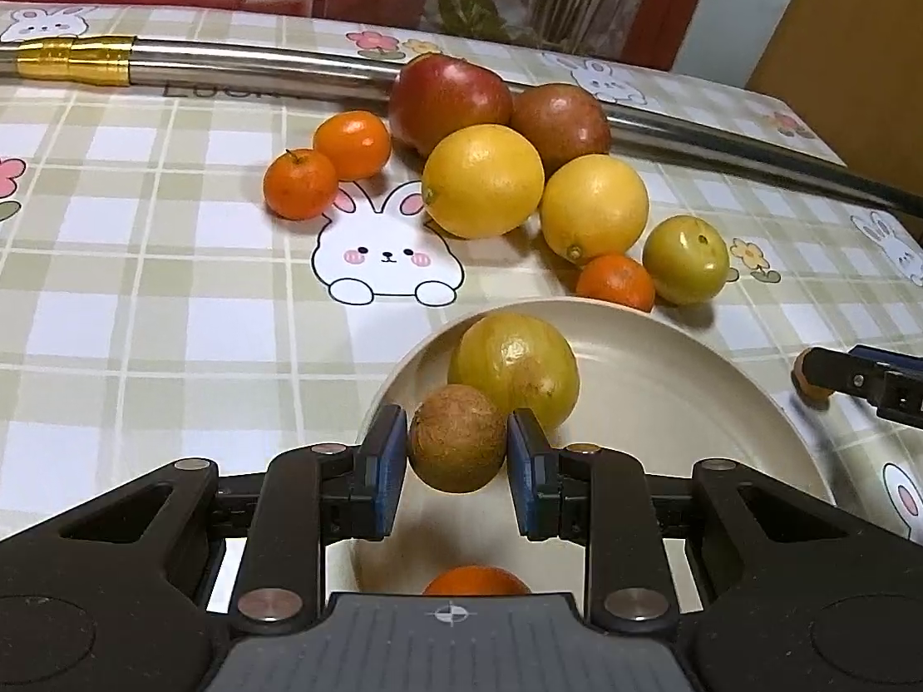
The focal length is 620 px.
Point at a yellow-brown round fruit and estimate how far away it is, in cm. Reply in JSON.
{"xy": [456, 434], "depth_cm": 13.9}
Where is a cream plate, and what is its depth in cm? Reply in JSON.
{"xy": [660, 397], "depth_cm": 26.0}
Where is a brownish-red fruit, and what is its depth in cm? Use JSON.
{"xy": [438, 96], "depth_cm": 31.5}
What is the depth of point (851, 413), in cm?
29.8
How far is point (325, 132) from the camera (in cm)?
30.1
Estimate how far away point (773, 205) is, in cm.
44.8
